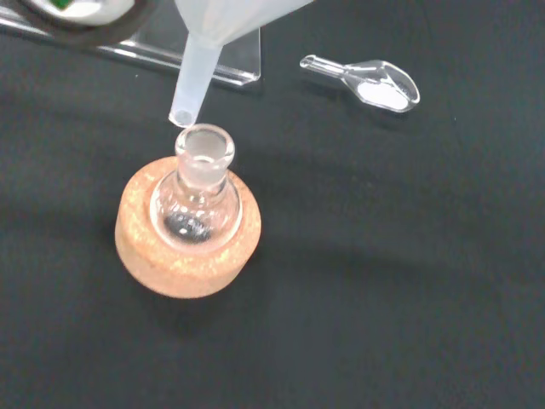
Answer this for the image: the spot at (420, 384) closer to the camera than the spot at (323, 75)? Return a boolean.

True

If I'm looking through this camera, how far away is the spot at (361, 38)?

About 19.0 inches

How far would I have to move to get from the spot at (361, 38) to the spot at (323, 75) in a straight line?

About 3.0 inches

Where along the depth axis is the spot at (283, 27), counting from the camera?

About 17.7 inches

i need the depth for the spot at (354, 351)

About 12.3 inches

